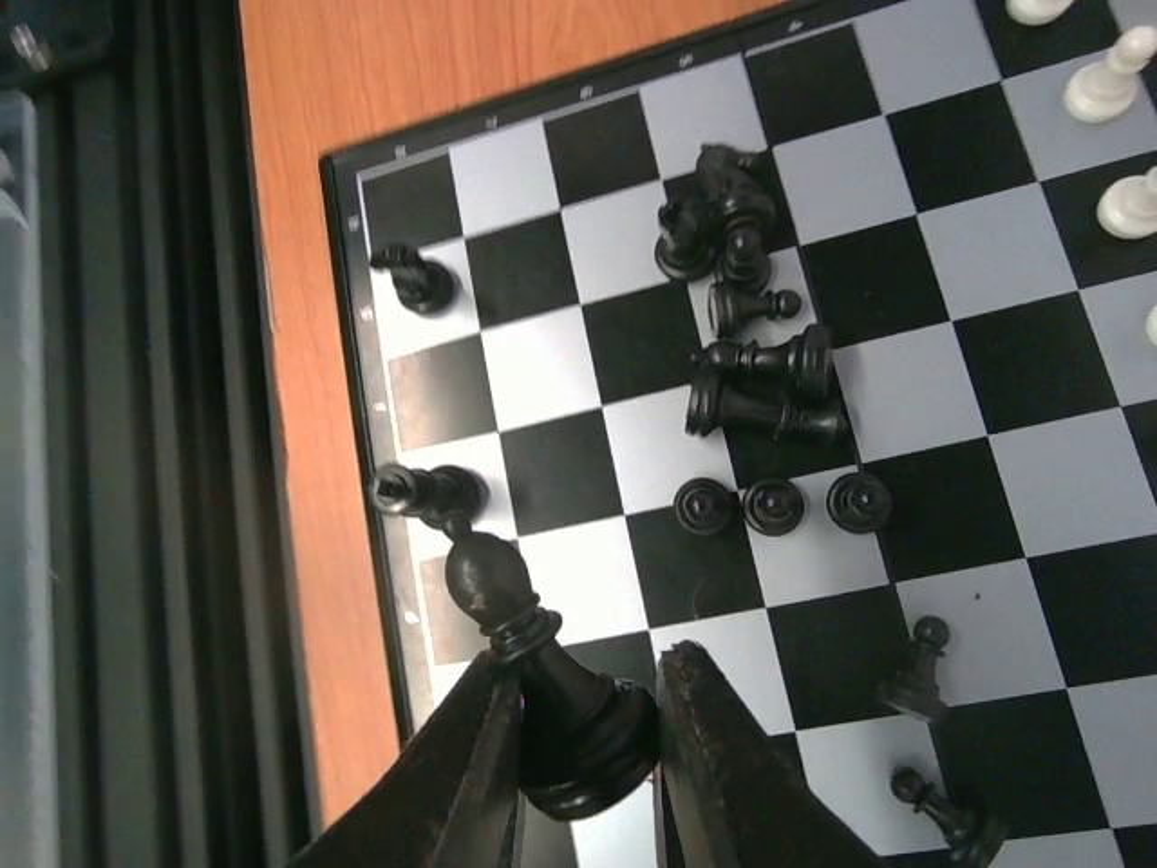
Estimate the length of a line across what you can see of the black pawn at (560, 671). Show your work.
Physical size ≈ 3.1 cm
Endpoints: (516, 551), (610, 805)
Size in pixels = sqrt((610 - 516)^2 + (805 - 551)^2) = 271 px
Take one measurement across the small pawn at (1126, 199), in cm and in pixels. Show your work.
Physical size ≈ 1.5 cm
Endpoints: (1126, 178), (1126, 239)
Size in pixels = 239 - 178 = 61 px
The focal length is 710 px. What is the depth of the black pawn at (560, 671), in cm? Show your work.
Depth = focal length * physical size / size in pixels = 710 * 3.1 / 271 = 8.1 cm
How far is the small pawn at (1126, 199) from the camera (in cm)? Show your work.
Depth = focal length * physical size / size in pixels = 710 * 1.5 / 61 = 17.5 cm
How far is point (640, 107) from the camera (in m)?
0.215
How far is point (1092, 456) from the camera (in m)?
0.173
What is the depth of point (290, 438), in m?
0.241
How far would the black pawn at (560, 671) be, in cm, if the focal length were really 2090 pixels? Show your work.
Depth = focal length * physical size / size in pixels = 2090 * 3.1 / 271 = 23.9 cm
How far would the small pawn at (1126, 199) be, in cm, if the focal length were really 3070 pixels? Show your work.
Depth = focal length * physical size / size in pixels = 3070 * 1.5 / 61 = 75.5 cm
